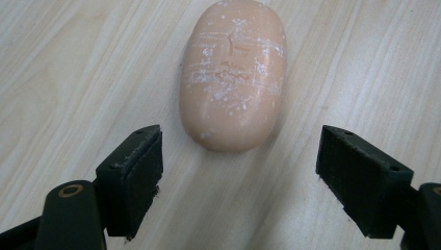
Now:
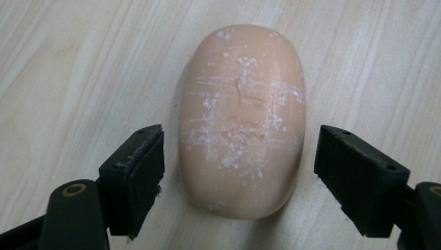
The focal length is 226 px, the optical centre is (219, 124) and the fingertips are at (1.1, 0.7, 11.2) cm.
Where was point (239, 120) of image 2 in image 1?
[230, 65]
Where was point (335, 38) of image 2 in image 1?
[316, 19]
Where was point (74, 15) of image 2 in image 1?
out of view
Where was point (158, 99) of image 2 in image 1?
[167, 60]
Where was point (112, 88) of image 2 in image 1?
[130, 48]
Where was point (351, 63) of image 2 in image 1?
[328, 41]
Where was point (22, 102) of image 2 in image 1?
[55, 56]
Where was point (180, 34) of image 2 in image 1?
[189, 10]
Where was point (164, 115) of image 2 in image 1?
[171, 72]
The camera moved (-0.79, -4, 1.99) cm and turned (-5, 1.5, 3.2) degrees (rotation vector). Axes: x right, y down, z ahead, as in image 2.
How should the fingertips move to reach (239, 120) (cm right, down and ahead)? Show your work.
In image 1: (230, 65)
Lens distortion: small
With the camera's turn undone = (230, 65) rotated by (5, -1.5, -3.2) degrees = (220, 43)
Shift in y = 43 - 120 = -77 px
Pixels from centre = 43 - 124 = -81 px
Depth = (focal length * move down - pixels from centre * move ahead) / shift = (226 * (-4) - (-81) * 1.99) / (-77) = (-904 - (-161.19)) / (-77) = -742.81 / (-77) = 9.6 cm
Right of the camera = (x - centre x) * depth / focal length = (239 - 219) * 9.6 / 226 = 0.8 cm
Down from the camera = (y - centre y) * depth / focal length = (120 - 124) * 9.6 / 226 = -0.2 cm
From the fingertips = (right, down, depth) - fingertips = (0.8, -0.2, 9.6) - (1.1, 0.7, 11.2) = (-0.3, -0.9, -1.6) cm
Between the fingers? maybe
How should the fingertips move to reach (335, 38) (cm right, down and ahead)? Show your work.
In image 1: (316, 19)
Lens distortion: small
With the camera's turn undone = (316, 19) rotated by (5, -1.5, -3.2) degrees = (307, -10)
Shift in y = -10 - 38 = -48 px
Pixels from centre = -10 - 124 = -134 px
Depth = (focal length * move down - pixels from centre * move ahead) / shift = (226 * (-4) - (-134) * 1.99) / (-48) = (-904 - (-266.66)) / (-48) = -637.34 / (-48) = 13.3 cm
Right of the camera = (x - centre x) * depth / focal length = (335 - 219) * 13.3 / 226 = 6.8 cm
Down from the camera = (y - centre y) * depth / focal length = (38 - 124) * 13.3 / 226 = -5.1 cm
From the fingertips = (right, down, depth) - fingertips = (6.8, -5.1, 13.3) - (1.1, 0.7, 11.2) = (5.7, -5.8, 2.1) cm
Between the fingers? no
